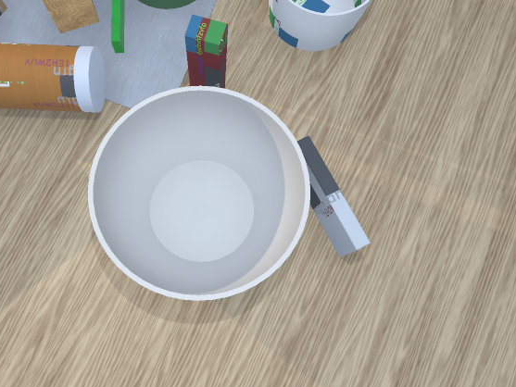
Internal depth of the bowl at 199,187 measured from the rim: 3.4 in
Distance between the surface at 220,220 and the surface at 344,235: 5.1 in
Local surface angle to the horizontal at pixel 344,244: 90°
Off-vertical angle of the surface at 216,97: 3°
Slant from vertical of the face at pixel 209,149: 43°
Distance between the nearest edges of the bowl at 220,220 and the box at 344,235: 0.6 in
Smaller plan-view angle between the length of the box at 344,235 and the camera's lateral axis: 62°
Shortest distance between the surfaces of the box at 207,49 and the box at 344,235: 3.9 in
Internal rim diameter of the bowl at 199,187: 7.4 in
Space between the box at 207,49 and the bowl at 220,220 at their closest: 0.9 in
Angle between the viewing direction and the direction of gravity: 16°
